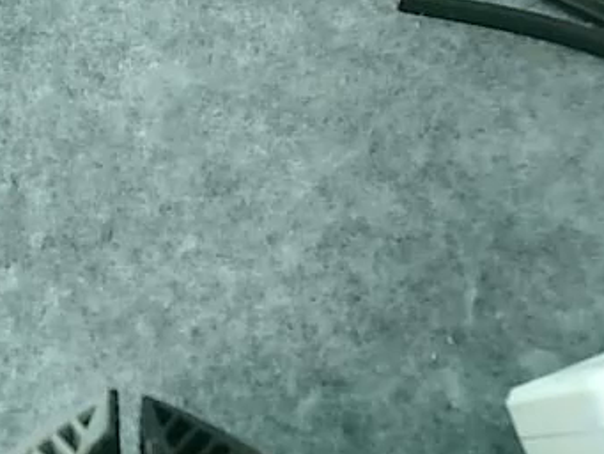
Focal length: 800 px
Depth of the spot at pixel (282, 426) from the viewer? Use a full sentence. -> The distance between the lens and the spot at pixel (282, 426) is 15.5cm.
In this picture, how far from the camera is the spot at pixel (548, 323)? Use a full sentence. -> The camera is separated from the spot at pixel (548, 323) by 16.8cm.
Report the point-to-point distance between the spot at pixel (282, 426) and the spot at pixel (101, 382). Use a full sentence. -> Measured point to point, the spot at pixel (282, 426) and the spot at pixel (101, 382) are 3.7cm apart.
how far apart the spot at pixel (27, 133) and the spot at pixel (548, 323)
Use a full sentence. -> The real-world distance between the spot at pixel (27, 133) and the spot at pixel (548, 323) is approximately 11.7cm.
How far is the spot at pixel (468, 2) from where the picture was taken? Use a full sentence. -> By my estimate, the spot at pixel (468, 2) is 18.9cm from the camera.
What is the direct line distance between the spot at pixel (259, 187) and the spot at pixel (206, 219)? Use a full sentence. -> Between the spot at pixel (259, 187) and the spot at pixel (206, 219), the distance is 1.4cm.
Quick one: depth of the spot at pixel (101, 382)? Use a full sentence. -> The spot at pixel (101, 382) appears at a camera distance of 15.4cm.
